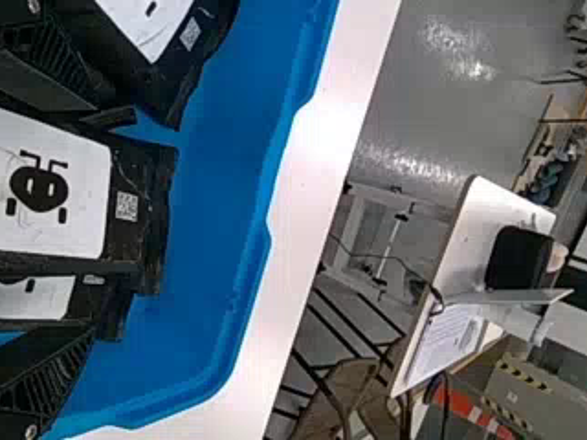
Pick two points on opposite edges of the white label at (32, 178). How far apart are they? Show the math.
Physical size ≈ 5.6 cm
Edge pixels: (18, 252), (43, 125)
Size in the image = √((43 - 18)² + (252 - 125)²) = 129 px
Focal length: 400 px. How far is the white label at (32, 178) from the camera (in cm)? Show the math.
Distance = focal length × physical size / size in the image = 400 × 5.6 / 129 = 17.4 cm
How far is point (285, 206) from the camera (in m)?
0.38
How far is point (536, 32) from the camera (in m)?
2.82
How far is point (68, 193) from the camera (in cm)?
17.9
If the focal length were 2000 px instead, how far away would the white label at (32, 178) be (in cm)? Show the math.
Distance = focal length × physical size / size in the image = 2000 × 5.6 / 129 = 86.8 cm
